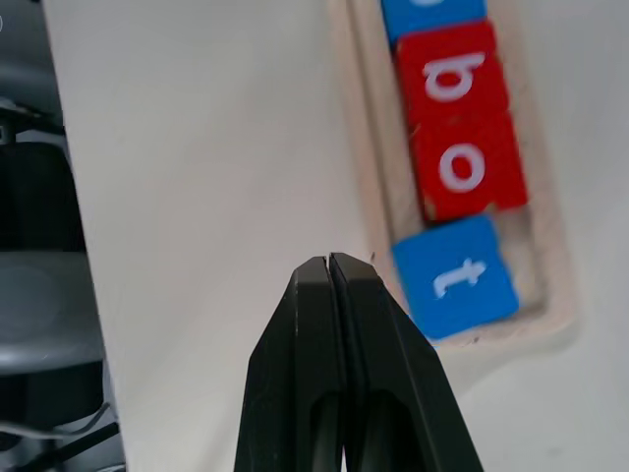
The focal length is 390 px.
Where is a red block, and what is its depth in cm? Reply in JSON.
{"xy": [468, 167], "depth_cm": 12.0}
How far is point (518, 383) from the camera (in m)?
0.124
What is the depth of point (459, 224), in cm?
12.0
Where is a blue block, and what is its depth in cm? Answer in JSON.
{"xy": [457, 285], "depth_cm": 11.9}
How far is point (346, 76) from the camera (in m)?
0.143
